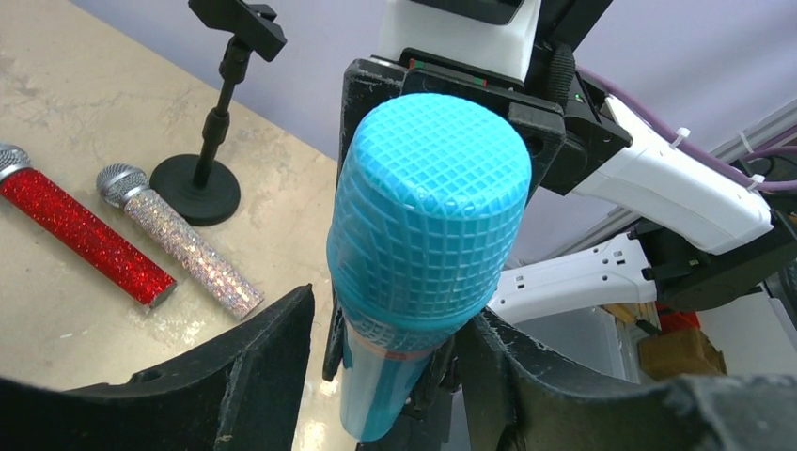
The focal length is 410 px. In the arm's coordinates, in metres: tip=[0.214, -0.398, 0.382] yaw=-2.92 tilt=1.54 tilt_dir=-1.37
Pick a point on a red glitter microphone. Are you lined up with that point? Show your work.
Red glitter microphone: pixel (45, 202)
Going straight down, the gripper lands: below the image
Offset right in the image ≈ -0.223 m
Offset up in the image ≈ 0.204 m
Image right, in the arm's axes = (cos(yaw), sin(yaw)) = (cos(-2.92), sin(-2.92)) = (-0.976, -0.220)
Image up, in the arm's axes = (-sin(yaw), cos(yaw)) = (0.220, -0.976)
Move = offset right × image right + offset up × image up = -0.223 × (-0.976, -0.220) + 0.204 × (0.220, -0.976) = (0.263, -0.150) m
Goal = tip + move = (0.214, -0.398) + (0.263, -0.150) = (0.477, -0.548) m
Distance to move = √(0.263² + (-0.150)²) = 0.303 m
Lined up (within 0.02 m)? 0.303 ≥ 0.02, so no
